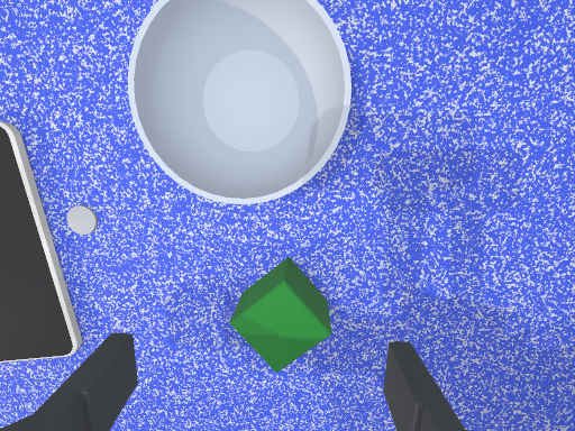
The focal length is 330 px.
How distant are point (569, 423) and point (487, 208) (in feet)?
0.535

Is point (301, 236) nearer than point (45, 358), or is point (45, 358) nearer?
point (301, 236)

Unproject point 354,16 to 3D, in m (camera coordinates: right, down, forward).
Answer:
(0.036, -0.107, 0.179)

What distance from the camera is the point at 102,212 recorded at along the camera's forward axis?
21.3 centimetres

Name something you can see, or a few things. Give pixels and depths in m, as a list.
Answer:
- block (282,315): 0.177 m
- coin (82,219): 0.212 m
- bowl (239,94): 0.188 m

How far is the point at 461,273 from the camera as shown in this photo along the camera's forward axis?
20.6 centimetres

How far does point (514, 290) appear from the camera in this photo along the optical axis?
20.6cm

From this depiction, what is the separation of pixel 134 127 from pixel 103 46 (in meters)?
0.047

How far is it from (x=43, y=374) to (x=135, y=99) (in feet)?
0.715

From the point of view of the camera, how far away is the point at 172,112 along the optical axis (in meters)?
0.179

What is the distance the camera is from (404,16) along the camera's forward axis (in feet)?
0.583

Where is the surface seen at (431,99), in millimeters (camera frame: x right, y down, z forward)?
(80, -65, 186)

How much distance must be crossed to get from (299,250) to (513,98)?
0.148m

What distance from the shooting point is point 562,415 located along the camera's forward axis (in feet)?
0.732

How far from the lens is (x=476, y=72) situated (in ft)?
0.595

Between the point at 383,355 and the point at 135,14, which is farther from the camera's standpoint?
the point at 383,355

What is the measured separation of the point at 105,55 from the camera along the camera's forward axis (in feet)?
0.629

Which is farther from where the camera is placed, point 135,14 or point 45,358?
point 45,358
